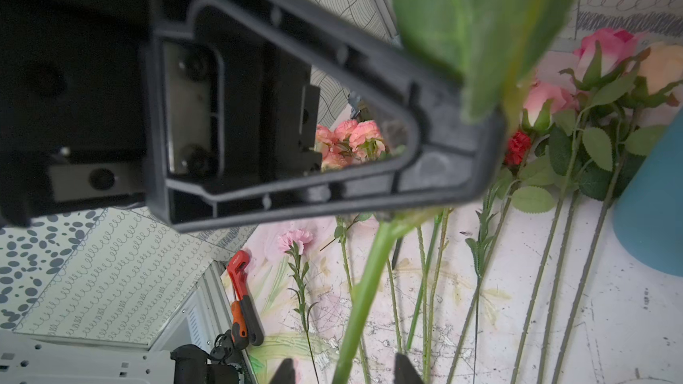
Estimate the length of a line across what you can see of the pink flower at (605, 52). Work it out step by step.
True span: about 4.4 cm
Opposite edges: (594, 32), (614, 68)
Span in pixels = sqrt((614 - 594)^2 + (68 - 32)^2) = 41 px
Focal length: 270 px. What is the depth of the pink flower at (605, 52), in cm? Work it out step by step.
Depth = focal length * true span / span in pixels = 270 * 4.4 / 41 = 29.0 cm
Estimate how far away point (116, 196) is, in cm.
7.8
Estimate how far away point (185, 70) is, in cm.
6.5
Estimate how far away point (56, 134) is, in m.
0.062
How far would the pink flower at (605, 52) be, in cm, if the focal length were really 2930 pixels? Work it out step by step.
Depth = focal length * true span / span in pixels = 2930 * 4.4 / 41 = 314.4 cm
